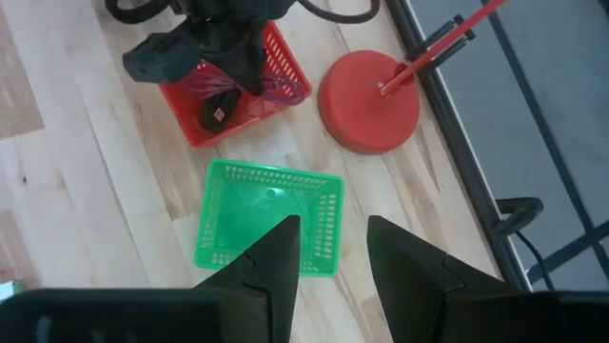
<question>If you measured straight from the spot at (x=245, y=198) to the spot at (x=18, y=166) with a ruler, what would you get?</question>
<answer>Approximately 0.242 m.</answer>
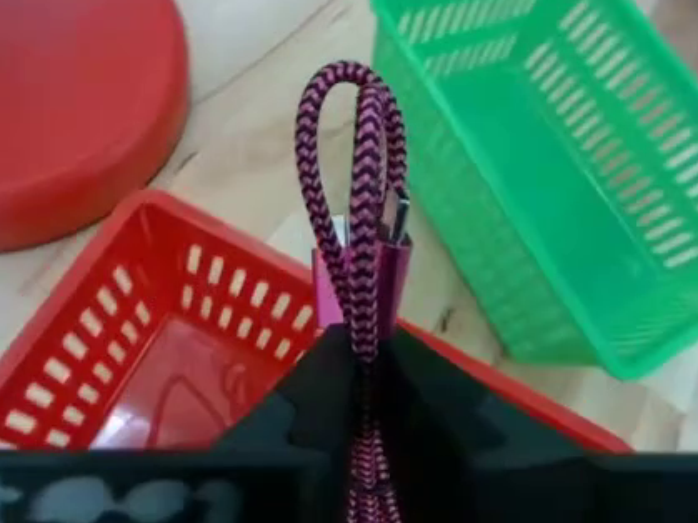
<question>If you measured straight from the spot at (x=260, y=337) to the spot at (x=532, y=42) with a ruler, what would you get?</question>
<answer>Approximately 0.192 m.</answer>
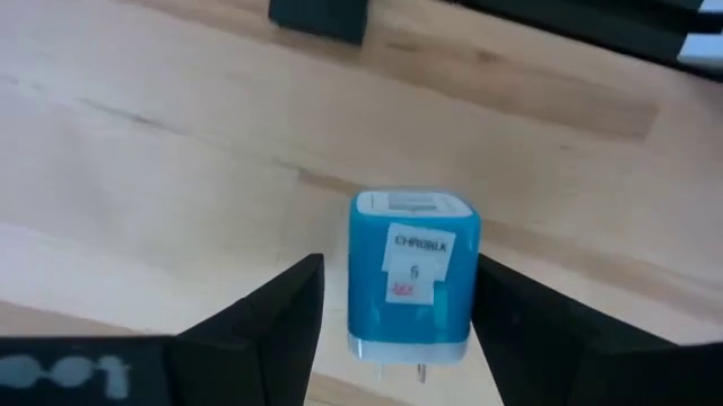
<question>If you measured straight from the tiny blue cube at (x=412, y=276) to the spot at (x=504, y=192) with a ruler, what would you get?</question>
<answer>Approximately 0.054 m.</answer>
